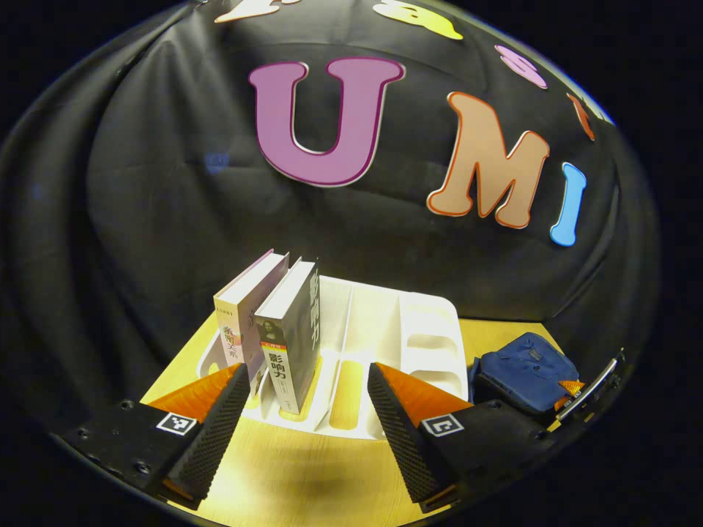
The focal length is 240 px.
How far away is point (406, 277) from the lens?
53.2 cm

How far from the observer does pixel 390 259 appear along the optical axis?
0.502 metres

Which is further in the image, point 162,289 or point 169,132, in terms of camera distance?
point 162,289

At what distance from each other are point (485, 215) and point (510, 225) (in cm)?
8.4

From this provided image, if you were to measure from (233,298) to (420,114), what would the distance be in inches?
17.37

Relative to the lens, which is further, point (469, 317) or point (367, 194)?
point (469, 317)

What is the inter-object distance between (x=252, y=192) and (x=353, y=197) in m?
0.194

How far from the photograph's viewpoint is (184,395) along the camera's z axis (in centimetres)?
7.4

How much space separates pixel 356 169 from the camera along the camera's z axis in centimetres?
38.3

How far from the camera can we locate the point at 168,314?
0.436 metres

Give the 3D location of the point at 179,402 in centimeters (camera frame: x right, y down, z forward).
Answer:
(-7.5, 7.4, 6.6)

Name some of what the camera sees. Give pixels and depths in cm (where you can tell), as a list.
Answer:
- dark-covered book (292, 337): 23.5 cm
- pale book (241, 322)
- blue schoolbag (524, 369)
- white bookshelf (422, 330): 31.6 cm

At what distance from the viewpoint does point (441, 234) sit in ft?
1.555

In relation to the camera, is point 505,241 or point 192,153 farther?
point 505,241

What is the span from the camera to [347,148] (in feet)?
1.180

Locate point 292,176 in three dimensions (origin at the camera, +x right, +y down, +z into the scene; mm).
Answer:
(-102, -181, 390)

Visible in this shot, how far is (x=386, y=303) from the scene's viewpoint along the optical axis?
0.381 metres

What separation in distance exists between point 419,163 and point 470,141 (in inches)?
4.99
